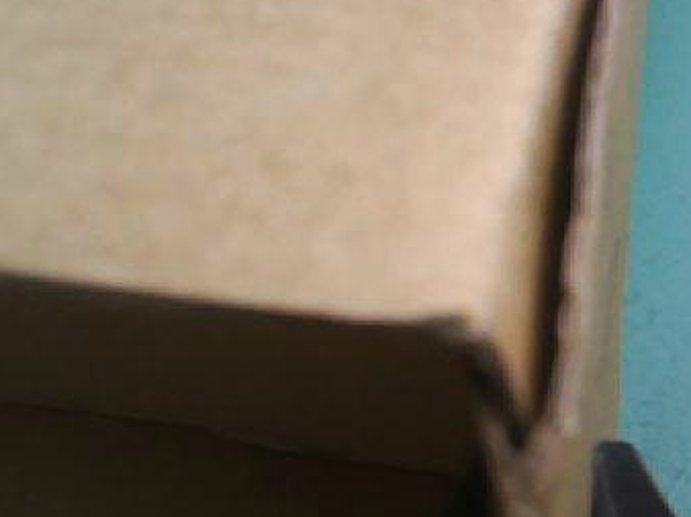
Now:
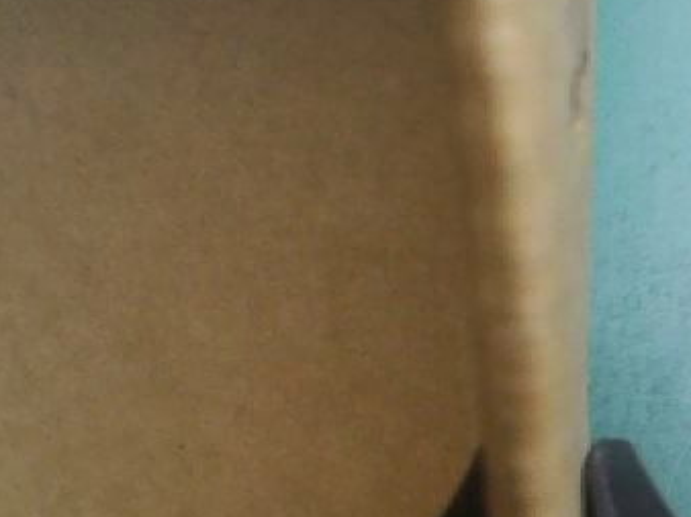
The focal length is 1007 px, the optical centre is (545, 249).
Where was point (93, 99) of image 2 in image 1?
out of view
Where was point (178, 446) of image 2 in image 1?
out of view
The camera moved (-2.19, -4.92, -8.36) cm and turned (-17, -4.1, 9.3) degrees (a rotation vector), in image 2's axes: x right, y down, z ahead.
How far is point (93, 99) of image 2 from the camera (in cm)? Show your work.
Same point in image 1: out of view, so can't triangulate
Estimated depth ≈ 16.6 cm
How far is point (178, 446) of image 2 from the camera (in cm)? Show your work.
Same point in image 1: out of view, so can't triangulate
Estimated depth ≈ 17.9 cm
